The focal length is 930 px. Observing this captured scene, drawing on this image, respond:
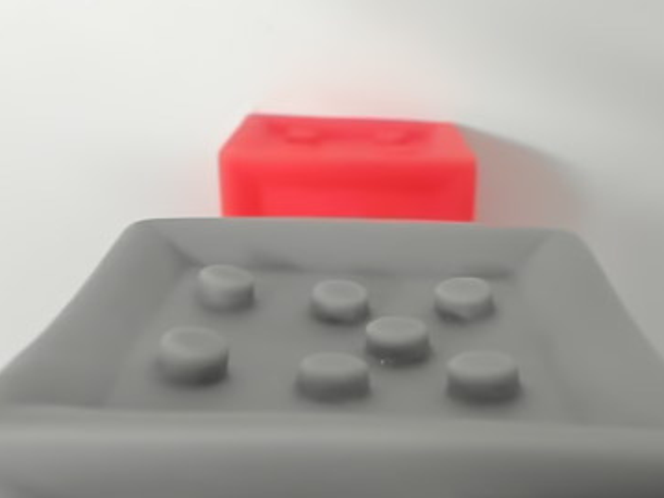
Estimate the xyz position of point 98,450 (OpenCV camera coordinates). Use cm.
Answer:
(-1.7, 1.5, 6.9)

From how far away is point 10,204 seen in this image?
0.808ft

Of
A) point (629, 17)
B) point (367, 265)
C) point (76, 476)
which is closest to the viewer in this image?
point (76, 476)

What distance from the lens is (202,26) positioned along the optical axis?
232 mm

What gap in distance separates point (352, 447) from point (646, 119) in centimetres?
18.9

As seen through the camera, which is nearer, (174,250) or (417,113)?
(174,250)

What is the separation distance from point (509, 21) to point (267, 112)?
6.4cm

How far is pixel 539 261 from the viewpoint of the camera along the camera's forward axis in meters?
0.104

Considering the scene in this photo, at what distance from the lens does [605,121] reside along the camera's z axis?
0.235m

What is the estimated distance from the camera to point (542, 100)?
234 millimetres

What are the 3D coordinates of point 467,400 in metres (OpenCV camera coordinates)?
(0.011, 0.012, 0.075)

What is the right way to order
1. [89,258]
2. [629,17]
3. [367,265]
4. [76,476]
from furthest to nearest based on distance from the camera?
[89,258], [629,17], [367,265], [76,476]

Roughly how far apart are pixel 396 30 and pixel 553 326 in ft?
0.508

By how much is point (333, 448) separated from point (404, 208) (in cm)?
12.5

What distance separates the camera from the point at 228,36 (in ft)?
0.762

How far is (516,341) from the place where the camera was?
87mm

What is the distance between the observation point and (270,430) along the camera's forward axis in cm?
7.0

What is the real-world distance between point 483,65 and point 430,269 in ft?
0.463

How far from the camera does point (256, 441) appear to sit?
69 mm

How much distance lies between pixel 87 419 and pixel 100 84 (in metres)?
0.179

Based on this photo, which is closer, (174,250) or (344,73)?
(174,250)

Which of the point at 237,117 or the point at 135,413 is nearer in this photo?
the point at 135,413

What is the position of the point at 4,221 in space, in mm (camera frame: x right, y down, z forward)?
(-85, -7, 248)
